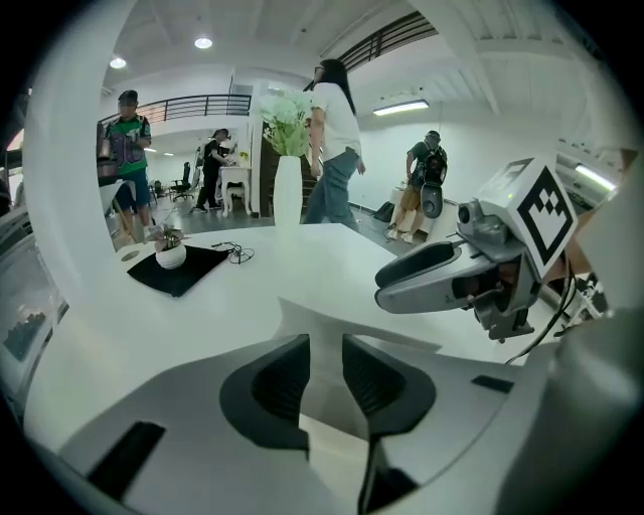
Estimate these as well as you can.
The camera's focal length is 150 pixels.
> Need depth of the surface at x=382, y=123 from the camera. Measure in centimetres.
about 260.3 cm
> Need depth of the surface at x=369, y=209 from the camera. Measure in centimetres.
about 351.0 cm
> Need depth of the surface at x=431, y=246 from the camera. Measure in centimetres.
about 15.2 cm
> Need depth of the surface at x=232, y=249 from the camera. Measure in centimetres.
about 31.6 cm
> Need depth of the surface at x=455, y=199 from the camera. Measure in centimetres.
about 189.7 cm
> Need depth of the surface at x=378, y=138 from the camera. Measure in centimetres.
about 280.7 cm
